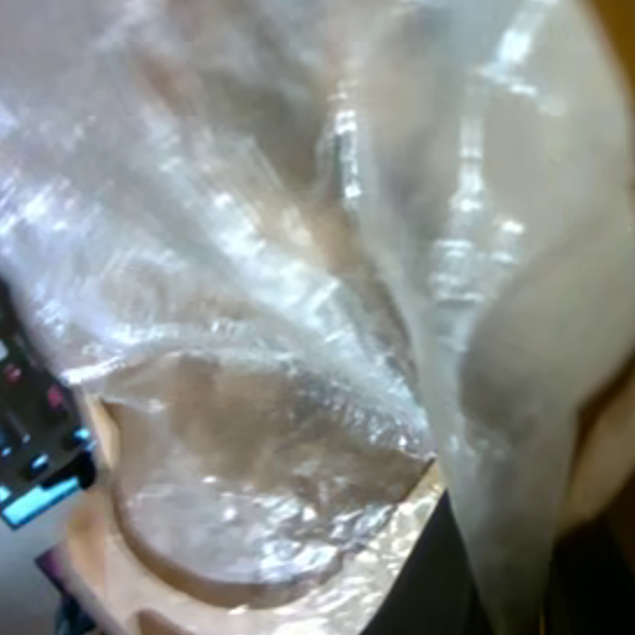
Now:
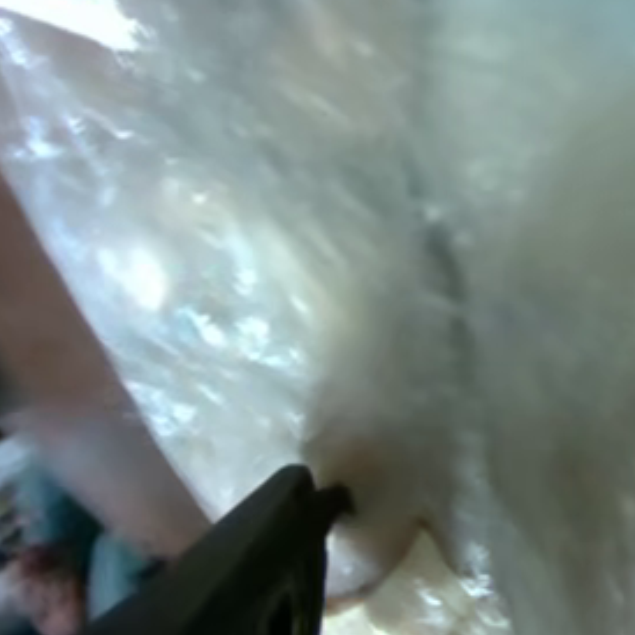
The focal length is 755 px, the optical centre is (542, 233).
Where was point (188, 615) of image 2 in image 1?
on the gripper
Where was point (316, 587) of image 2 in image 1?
on the gripper
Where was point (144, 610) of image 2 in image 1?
on the gripper
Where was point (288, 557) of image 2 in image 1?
on the gripper
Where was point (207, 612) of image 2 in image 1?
on the gripper
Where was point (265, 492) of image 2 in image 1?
on the gripper
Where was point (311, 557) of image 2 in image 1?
on the gripper
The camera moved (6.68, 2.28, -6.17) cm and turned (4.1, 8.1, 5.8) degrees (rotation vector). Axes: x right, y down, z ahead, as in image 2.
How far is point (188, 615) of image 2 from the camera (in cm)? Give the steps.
In image 1: it moves with the camera, so can't triangulate
Estimated depth: about 6.1 cm
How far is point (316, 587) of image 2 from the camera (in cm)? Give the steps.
In image 1: it moves with the camera, so can't triangulate
Estimated depth: about 9.3 cm
